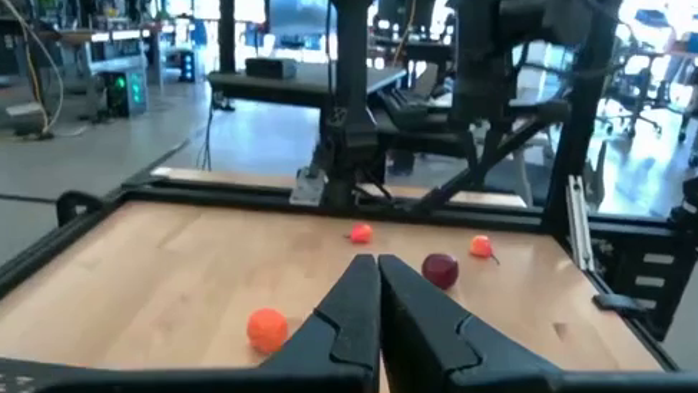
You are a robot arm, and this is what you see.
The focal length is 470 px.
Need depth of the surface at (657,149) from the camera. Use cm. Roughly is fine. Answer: I'd estimate 452 centimetres.
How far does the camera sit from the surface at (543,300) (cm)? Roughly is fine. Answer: 60 centimetres.
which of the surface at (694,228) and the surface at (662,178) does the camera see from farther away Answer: The surface at (662,178), I'd say.
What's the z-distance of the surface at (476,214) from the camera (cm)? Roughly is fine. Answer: 81 centimetres, roughly.
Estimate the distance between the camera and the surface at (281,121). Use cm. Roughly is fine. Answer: Its depth is about 485 centimetres.
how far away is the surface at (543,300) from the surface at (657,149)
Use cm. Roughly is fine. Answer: Around 480 centimetres.
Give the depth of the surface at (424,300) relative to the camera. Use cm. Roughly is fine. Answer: 8 centimetres, roughly.
